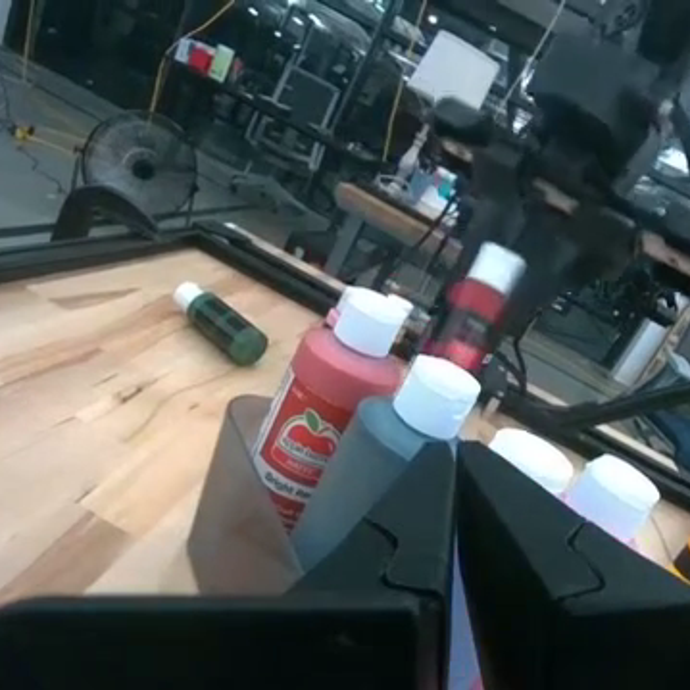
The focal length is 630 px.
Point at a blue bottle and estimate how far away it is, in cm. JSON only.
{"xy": [400, 421], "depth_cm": 23.0}
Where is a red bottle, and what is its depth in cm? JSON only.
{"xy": [477, 296], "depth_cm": 32.5}
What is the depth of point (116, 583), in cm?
28.6
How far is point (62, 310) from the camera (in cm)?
48.0
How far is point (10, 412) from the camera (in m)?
0.353
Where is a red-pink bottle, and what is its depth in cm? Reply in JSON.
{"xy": [346, 371], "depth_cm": 25.5}
